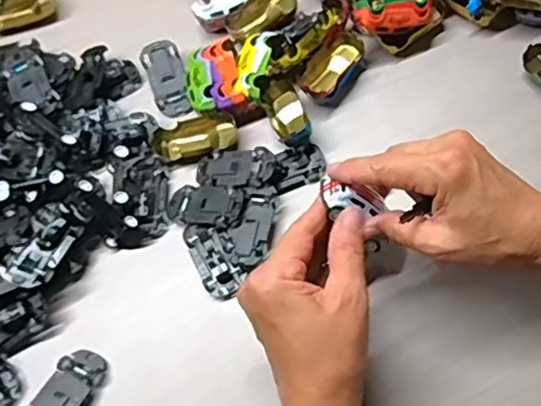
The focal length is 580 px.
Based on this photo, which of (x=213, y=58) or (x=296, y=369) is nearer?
(x=296, y=369)

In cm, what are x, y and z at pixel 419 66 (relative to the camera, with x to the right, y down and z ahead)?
(12.9, -11.8, 49.0)

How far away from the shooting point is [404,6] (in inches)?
18.35

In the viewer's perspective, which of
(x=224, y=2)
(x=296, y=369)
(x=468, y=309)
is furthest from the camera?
(x=224, y=2)

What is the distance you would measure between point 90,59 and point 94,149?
0.086 m

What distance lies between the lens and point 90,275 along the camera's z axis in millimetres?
476

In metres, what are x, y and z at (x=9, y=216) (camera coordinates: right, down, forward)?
(-0.178, 0.011, 0.472)

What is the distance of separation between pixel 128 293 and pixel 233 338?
0.086m

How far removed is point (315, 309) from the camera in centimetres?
32.9

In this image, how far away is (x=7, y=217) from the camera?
0.472 m

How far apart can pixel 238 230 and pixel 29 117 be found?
0.182m

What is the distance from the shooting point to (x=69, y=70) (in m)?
0.539

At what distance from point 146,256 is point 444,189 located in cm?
24.5

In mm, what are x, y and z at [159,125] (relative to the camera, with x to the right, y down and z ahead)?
(-83, -61, 504)

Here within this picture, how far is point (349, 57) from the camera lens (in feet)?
1.624

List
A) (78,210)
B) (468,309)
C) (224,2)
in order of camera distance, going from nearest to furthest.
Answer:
(468,309) < (78,210) < (224,2)

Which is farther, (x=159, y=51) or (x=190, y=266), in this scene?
(x=159, y=51)

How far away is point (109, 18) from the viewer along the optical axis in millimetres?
573

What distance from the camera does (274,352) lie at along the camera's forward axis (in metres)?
0.341

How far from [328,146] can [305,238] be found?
0.448 feet

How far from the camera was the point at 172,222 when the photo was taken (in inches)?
18.79

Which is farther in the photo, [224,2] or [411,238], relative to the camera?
[224,2]

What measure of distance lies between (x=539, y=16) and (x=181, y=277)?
0.361m
